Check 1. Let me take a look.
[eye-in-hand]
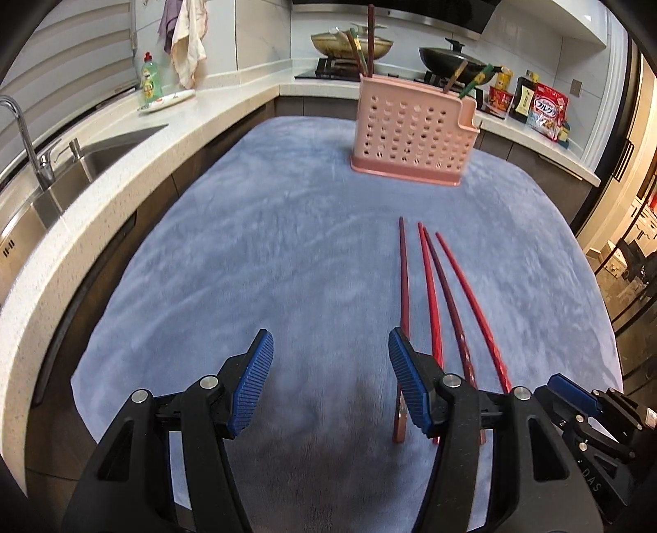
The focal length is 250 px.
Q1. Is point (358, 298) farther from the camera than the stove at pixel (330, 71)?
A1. nope

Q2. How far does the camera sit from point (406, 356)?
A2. about 94 mm

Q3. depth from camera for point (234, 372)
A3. about 83 mm

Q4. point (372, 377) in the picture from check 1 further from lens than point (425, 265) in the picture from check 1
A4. nope

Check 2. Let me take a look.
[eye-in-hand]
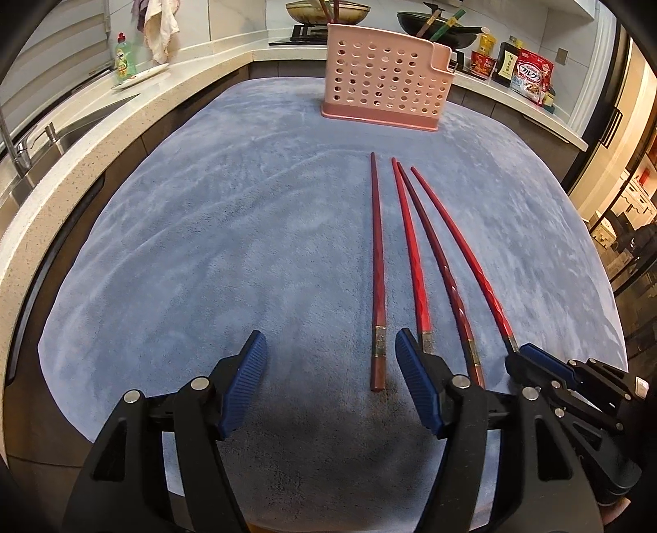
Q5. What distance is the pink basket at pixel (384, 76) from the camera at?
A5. about 262 mm

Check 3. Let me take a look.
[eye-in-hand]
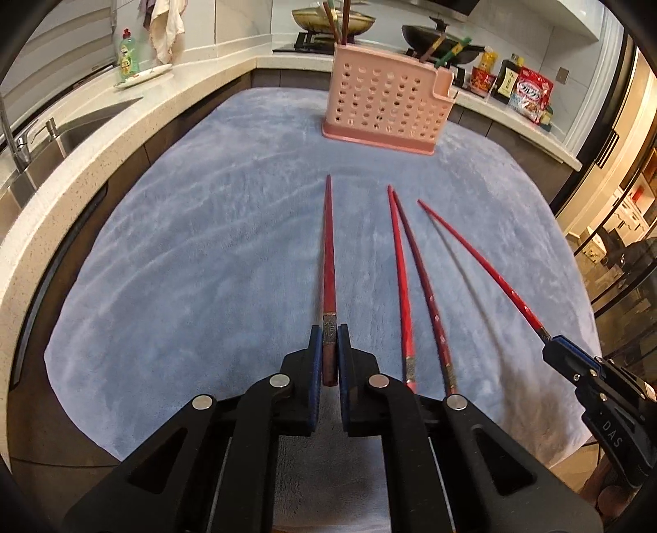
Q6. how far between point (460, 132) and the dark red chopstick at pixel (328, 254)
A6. about 509 mm

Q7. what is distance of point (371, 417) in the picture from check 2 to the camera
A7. about 123 mm

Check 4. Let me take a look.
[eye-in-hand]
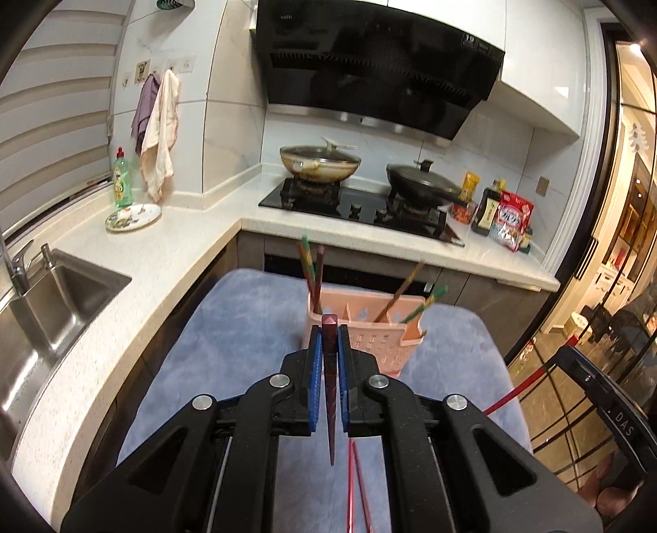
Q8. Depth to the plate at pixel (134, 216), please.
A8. about 612 mm

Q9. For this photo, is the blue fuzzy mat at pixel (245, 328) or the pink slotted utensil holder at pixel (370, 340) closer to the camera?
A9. the pink slotted utensil holder

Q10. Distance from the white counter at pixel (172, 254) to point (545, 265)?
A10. about 1429 mm

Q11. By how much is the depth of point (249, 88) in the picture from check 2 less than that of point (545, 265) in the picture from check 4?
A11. 462 mm

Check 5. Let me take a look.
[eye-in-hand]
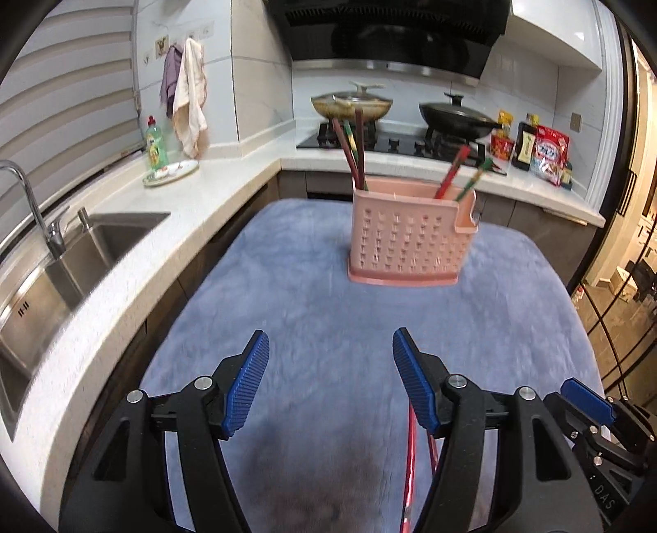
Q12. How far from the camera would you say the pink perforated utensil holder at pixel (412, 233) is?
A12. about 319 mm

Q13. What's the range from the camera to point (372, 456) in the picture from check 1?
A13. about 137 mm

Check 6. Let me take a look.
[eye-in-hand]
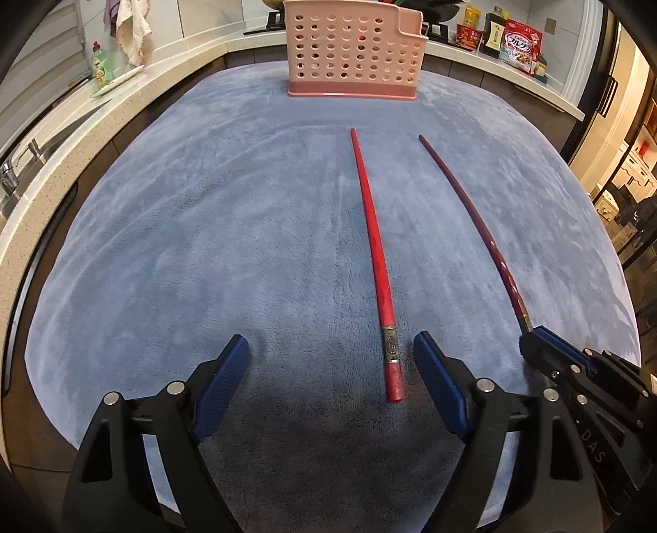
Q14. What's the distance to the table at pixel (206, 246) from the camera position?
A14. about 154 mm

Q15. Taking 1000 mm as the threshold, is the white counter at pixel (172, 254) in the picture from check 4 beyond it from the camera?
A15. nope

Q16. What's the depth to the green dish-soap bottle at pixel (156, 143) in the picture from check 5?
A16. about 688 mm

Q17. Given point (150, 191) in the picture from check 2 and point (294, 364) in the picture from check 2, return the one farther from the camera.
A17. point (150, 191) in the picture from check 2

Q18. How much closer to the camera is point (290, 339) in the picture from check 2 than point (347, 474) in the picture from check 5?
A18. 34 mm

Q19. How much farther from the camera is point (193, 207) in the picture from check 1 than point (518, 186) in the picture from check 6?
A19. 83 mm

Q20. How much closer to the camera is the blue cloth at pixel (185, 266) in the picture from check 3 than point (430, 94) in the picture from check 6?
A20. 126 mm

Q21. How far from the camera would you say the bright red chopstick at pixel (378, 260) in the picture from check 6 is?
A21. about 148 mm

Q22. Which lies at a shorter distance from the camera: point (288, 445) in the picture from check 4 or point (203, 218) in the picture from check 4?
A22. point (288, 445) in the picture from check 4

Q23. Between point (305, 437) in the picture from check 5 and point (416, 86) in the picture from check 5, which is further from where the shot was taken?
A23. point (416, 86) in the picture from check 5

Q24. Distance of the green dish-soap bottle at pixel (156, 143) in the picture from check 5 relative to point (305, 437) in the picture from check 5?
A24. about 997 mm

